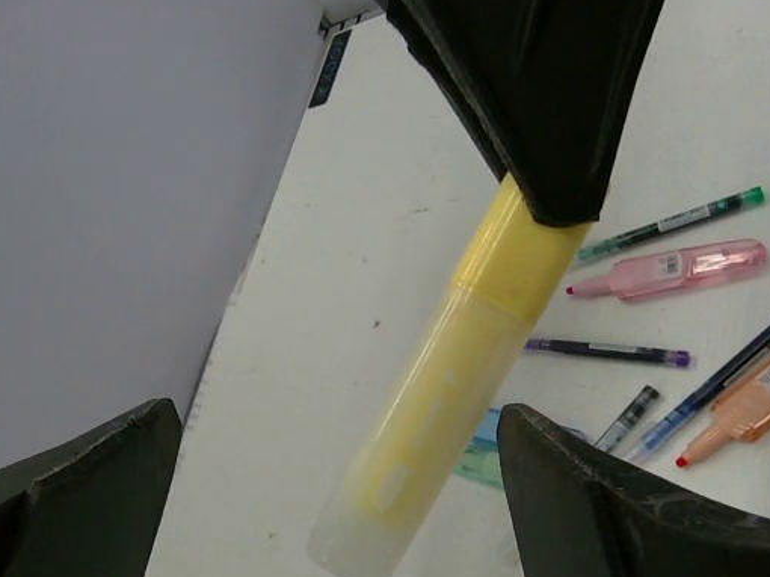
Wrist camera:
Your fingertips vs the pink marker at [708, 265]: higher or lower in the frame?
Lower
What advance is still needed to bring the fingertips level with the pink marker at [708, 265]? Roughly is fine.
Around 183 mm
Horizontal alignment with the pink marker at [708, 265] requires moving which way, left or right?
Right
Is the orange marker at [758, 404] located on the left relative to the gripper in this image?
No
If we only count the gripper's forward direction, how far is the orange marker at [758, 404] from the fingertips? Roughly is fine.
Around 95 mm
